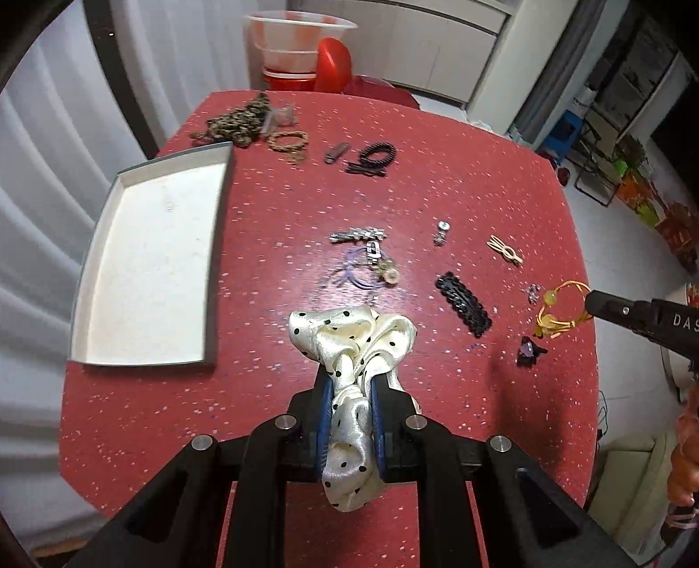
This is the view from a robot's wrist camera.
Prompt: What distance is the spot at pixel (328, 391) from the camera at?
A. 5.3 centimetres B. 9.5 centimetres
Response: B.

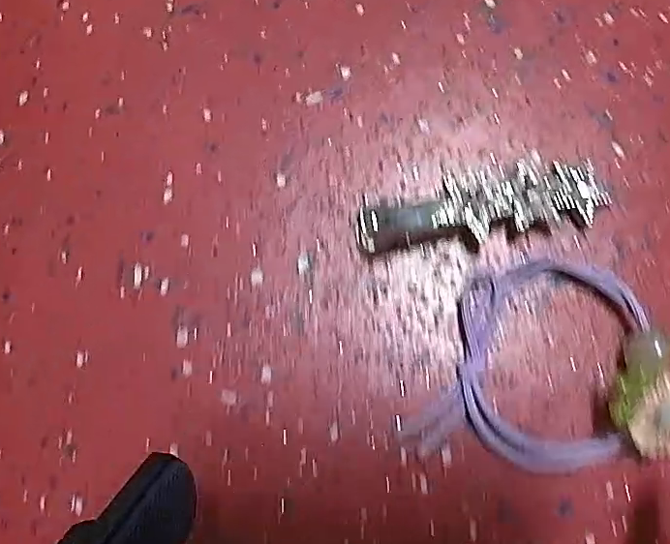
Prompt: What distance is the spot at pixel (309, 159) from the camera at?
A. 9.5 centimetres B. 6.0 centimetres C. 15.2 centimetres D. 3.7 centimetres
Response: C.

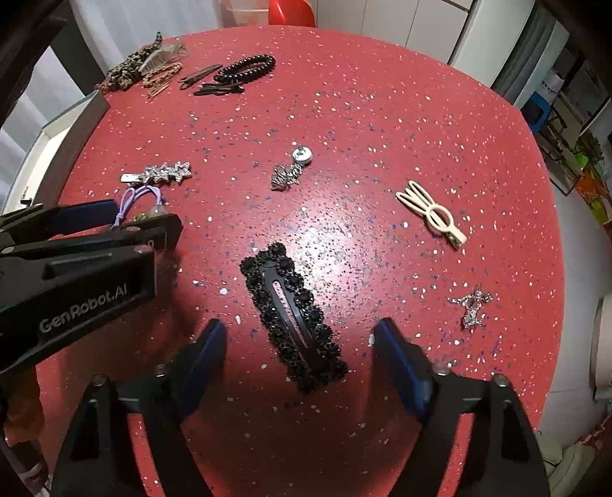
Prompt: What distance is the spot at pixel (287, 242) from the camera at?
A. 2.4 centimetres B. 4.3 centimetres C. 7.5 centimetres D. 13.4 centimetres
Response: D.

